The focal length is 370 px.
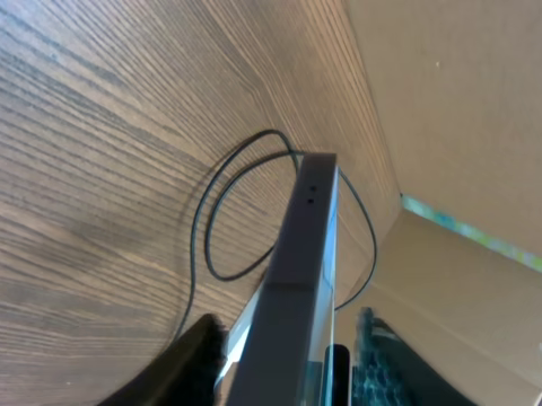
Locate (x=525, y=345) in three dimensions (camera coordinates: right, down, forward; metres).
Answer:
(0.520, 0.292, 0.708)

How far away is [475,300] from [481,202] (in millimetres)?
249

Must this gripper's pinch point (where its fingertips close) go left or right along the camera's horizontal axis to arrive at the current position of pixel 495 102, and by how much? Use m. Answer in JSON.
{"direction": "right", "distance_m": 0.270}

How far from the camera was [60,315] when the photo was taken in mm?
337

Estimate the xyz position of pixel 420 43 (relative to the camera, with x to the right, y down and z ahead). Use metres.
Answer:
(0.178, -0.191, 0.424)

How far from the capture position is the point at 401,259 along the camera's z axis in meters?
0.883

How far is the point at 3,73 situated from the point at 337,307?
799mm

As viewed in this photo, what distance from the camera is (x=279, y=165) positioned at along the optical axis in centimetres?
47.8

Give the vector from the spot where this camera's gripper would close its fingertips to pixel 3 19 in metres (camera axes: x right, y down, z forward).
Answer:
(-0.163, -0.142, 0.131)

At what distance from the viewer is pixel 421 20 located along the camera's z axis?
395 millimetres

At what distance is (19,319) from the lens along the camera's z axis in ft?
1.023

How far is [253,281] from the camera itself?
54.8 cm

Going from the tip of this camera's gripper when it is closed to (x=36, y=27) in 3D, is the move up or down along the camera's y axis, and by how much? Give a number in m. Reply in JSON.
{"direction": "up", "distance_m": 0.144}

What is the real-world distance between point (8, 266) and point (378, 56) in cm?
47.1

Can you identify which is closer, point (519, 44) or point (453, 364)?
point (519, 44)

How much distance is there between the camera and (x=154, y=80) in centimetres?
30.8

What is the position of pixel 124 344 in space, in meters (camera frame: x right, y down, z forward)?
(-0.159, 0.154, 0.410)

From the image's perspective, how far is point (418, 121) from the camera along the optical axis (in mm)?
567

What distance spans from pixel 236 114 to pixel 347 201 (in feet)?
1.146

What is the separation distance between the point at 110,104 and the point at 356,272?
71.2 cm

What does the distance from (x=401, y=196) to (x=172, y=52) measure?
716mm

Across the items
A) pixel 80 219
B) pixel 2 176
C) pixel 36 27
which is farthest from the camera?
pixel 80 219

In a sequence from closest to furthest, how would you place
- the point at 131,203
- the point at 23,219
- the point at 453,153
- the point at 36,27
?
the point at 36,27
the point at 23,219
the point at 131,203
the point at 453,153

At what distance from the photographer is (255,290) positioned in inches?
22.24

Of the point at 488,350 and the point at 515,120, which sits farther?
the point at 488,350

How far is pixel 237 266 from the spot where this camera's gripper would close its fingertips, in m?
0.416

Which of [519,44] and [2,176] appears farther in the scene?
[519,44]
